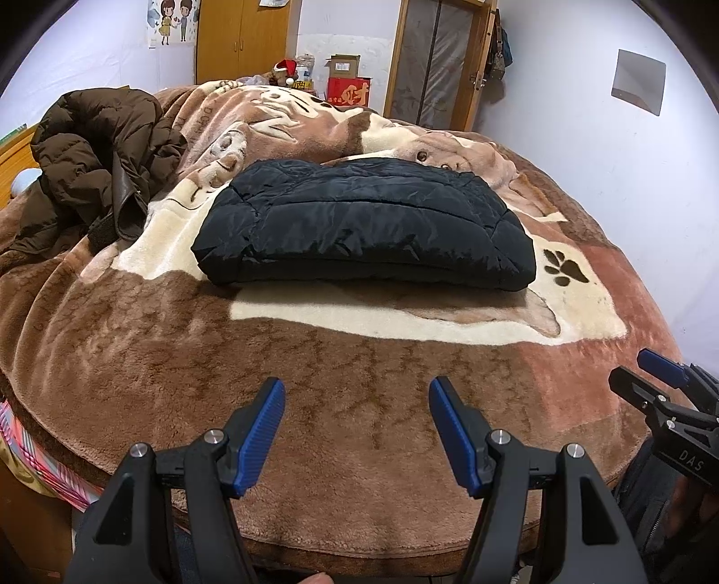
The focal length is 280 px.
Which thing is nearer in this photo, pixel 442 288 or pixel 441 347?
pixel 441 347

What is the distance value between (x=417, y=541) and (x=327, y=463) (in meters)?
0.106

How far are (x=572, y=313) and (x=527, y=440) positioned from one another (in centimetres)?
29.0

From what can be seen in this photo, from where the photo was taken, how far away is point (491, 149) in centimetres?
67.4

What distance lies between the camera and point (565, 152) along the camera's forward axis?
1.189 metres

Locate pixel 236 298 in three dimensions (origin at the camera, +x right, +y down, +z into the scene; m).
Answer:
(-0.156, -0.014, 0.340)

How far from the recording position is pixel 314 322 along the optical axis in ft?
1.080

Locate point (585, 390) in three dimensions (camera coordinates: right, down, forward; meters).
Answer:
(0.324, 0.115, 0.276)

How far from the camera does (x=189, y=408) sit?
0.699 feet

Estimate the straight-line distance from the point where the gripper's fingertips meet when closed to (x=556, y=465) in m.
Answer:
0.097

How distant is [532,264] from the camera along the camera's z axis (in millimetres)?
361

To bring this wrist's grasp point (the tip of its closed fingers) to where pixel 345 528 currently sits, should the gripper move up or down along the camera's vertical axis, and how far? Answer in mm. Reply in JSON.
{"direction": "down", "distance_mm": 140}

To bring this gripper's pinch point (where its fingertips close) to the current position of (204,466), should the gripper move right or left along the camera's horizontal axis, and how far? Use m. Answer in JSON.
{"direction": "left", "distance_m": 0.042}

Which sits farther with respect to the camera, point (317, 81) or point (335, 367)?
point (317, 81)

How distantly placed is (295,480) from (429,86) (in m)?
3.404

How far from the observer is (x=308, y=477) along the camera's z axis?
0.196 m

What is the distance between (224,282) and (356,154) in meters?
0.508

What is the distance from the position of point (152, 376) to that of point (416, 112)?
131.48 inches

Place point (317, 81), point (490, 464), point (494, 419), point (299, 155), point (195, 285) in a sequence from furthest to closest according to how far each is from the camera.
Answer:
point (317, 81) → point (299, 155) → point (195, 285) → point (494, 419) → point (490, 464)

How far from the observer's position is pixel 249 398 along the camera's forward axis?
23.9 centimetres

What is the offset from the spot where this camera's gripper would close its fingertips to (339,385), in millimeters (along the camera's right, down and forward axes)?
(-15, 43, 141)

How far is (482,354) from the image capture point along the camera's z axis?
0.317 meters

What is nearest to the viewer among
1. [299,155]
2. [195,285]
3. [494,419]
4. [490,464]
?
[490,464]

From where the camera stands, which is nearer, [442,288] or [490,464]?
[490,464]

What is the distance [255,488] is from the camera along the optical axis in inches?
7.03

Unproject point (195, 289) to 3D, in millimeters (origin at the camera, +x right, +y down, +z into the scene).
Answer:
(-223, -26, 340)

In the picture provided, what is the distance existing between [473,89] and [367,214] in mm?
2281
